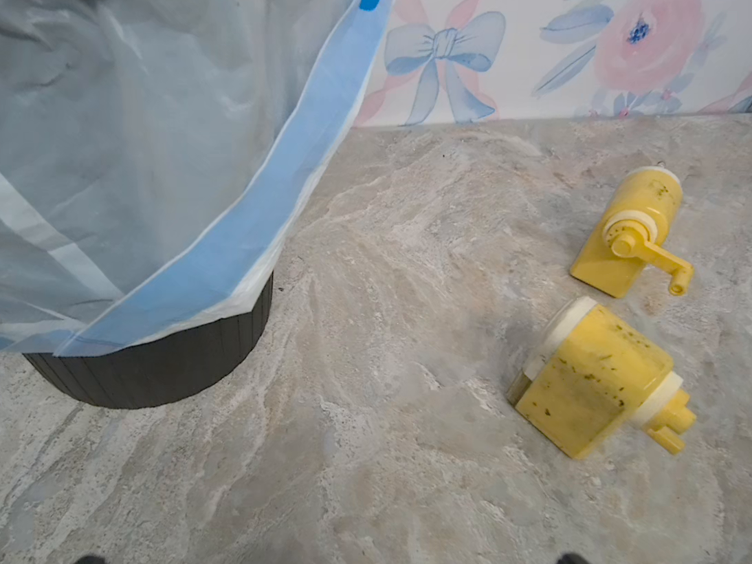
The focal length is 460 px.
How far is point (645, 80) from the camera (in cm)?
61.8
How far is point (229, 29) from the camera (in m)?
0.134
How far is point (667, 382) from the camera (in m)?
0.254
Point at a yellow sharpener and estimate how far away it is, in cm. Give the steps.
Position in the image: (596, 381)
Endpoints: (538, 345), (681, 451)
Span in pixels = √((681 − 538)² + (451 − 345)²) = 178 px
Real span ≈ 11.2 cm
Distance = focal length × real span ÷ span in pixels = 460 × 11.2 ÷ 178 = 28.9 cm
